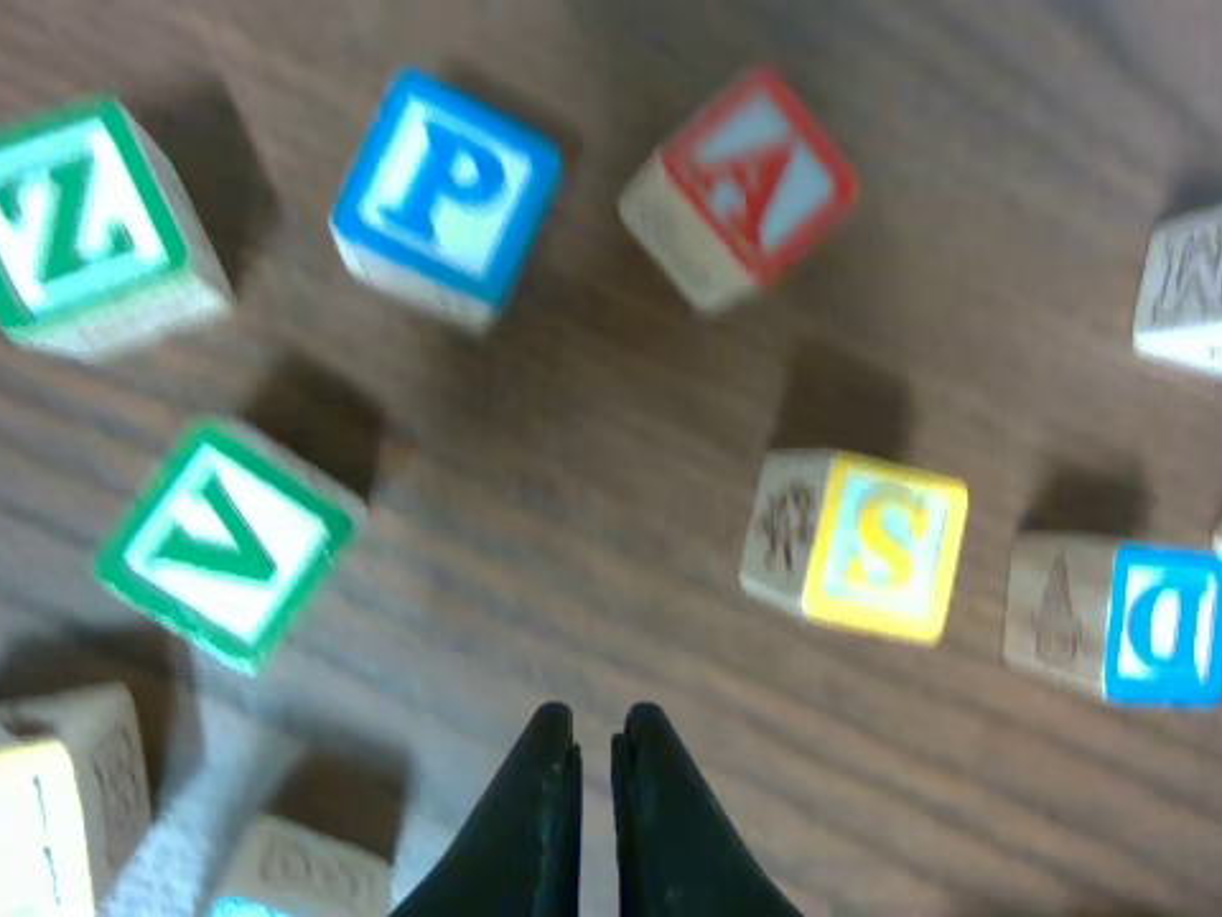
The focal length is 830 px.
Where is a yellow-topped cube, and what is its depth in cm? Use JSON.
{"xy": [851, 551], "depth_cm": 15.3}
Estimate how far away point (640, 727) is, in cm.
8.6
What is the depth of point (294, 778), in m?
0.162
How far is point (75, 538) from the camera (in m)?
0.153
